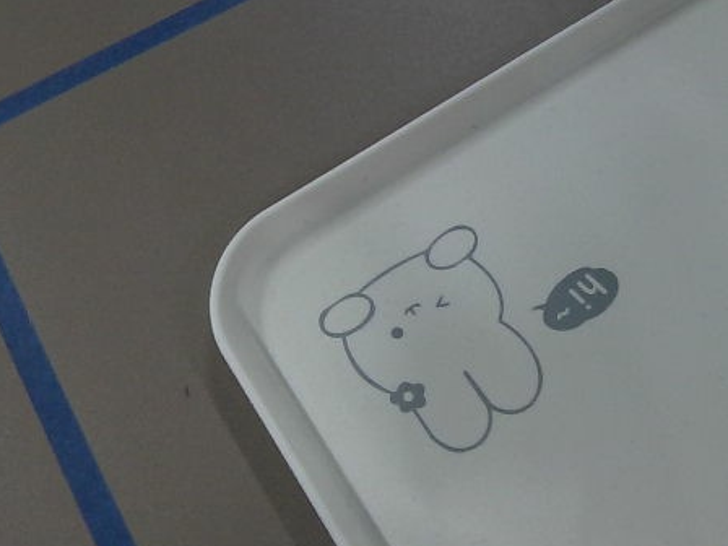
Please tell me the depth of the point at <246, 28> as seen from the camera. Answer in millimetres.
The point at <246, 28> sits about 293 millimetres away.

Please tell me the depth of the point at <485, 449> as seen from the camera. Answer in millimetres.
The point at <485, 449> sits about 226 millimetres away.

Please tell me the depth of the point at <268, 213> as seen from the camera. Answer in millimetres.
The point at <268, 213> sits about 255 millimetres away.

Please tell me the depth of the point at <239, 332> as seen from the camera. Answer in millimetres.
The point at <239, 332> sits about 242 millimetres away.

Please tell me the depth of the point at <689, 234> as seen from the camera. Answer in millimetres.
The point at <689, 234> sits about 246 millimetres away.

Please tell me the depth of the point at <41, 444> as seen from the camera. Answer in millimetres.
The point at <41, 444> sits about 239 millimetres away.

